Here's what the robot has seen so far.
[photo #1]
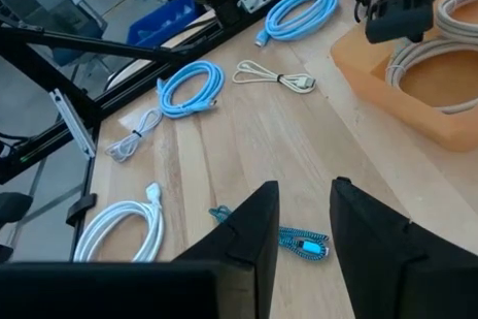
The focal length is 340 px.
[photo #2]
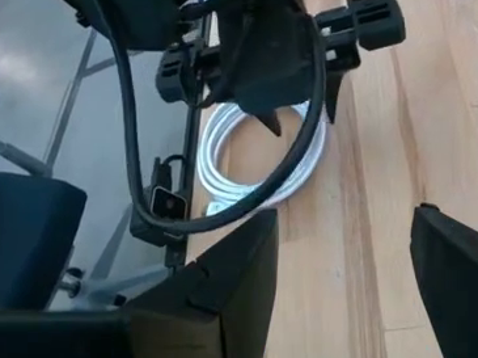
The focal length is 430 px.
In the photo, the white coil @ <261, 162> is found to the left of the gripper.
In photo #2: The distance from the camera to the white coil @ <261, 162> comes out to 0.42 meters.
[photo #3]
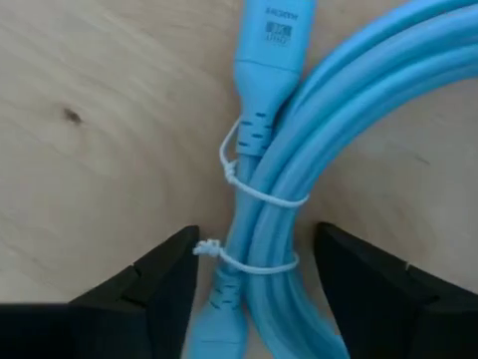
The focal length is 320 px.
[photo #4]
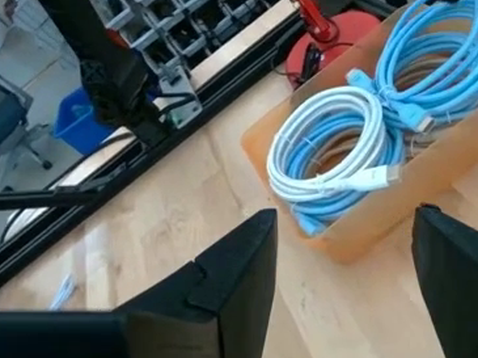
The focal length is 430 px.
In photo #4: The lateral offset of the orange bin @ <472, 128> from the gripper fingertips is 0.14 meters to the right.
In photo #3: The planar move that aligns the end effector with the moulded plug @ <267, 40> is 0.00 meters to the right and 0.06 meters up.
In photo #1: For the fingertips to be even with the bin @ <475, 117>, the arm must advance 0.18 meters.
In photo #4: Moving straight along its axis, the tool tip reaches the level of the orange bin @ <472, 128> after 0.25 meters.
